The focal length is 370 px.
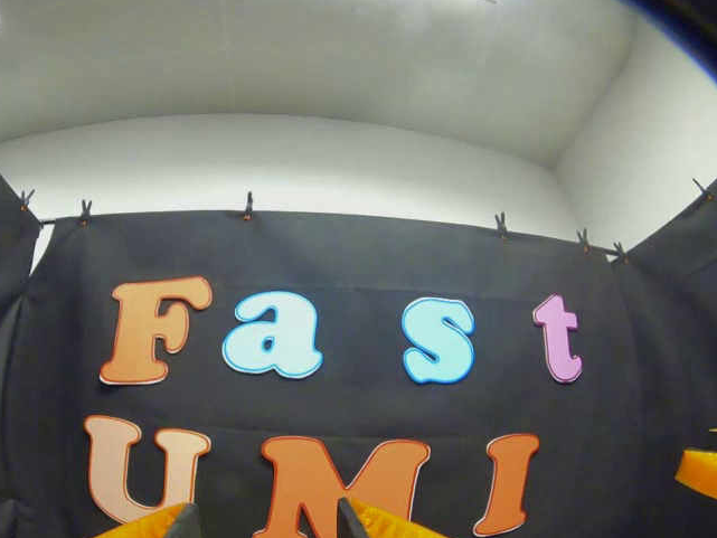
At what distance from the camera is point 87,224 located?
551 millimetres

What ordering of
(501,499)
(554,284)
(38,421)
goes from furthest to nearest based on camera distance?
(554,284)
(501,499)
(38,421)

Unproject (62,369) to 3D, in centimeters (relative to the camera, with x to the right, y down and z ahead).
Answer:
(-50.4, 18.3, 43.6)

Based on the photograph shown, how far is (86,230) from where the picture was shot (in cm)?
54.5

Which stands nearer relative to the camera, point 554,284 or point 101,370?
point 101,370

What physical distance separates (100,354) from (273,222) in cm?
41.2

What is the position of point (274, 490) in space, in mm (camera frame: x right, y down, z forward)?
(-103, 356, 408)

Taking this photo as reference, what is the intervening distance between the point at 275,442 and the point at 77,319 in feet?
1.399

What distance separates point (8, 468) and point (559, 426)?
101.7 cm

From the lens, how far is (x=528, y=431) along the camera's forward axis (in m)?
0.552

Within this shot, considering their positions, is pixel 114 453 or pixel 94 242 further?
pixel 94 242

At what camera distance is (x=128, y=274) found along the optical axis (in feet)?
1.751

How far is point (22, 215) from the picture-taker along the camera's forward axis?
18.23 inches

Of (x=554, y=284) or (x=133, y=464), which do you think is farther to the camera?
(x=554, y=284)

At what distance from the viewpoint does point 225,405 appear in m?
0.470

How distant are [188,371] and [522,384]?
23.34 inches

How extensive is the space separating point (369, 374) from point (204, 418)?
270 millimetres

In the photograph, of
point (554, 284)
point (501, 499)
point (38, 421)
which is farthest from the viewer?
point (554, 284)

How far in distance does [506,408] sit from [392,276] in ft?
1.119

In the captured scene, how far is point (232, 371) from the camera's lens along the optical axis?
49.6cm

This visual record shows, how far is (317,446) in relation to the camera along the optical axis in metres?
0.457

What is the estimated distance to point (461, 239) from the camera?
0.734 metres

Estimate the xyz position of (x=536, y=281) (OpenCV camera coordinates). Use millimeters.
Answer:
(393, 13, 718)
